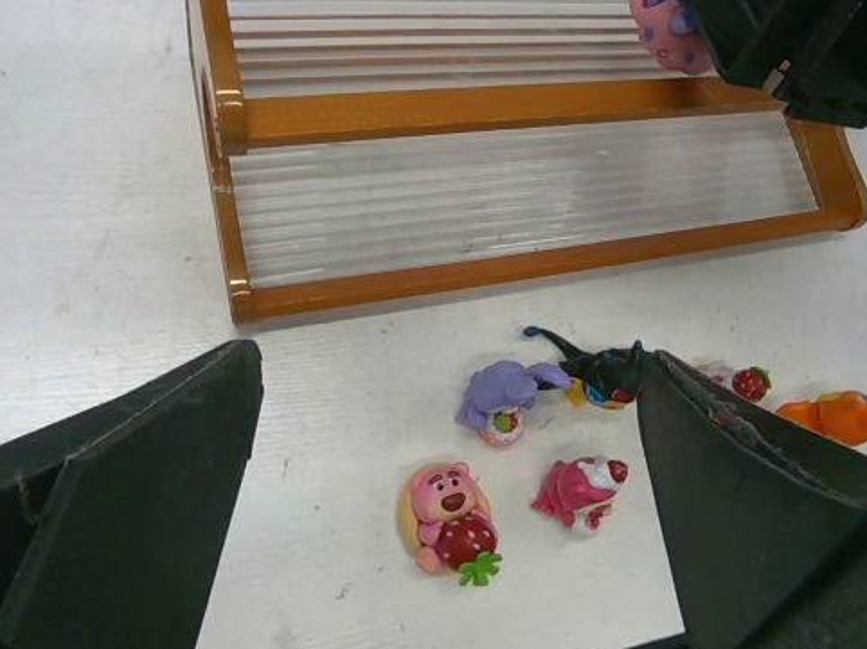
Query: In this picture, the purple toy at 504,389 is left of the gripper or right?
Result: right
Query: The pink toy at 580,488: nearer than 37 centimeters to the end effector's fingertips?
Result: yes
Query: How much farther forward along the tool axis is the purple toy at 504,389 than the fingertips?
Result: approximately 12.4 centimeters
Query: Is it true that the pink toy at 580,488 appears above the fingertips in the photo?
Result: no
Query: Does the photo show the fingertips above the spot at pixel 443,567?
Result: yes
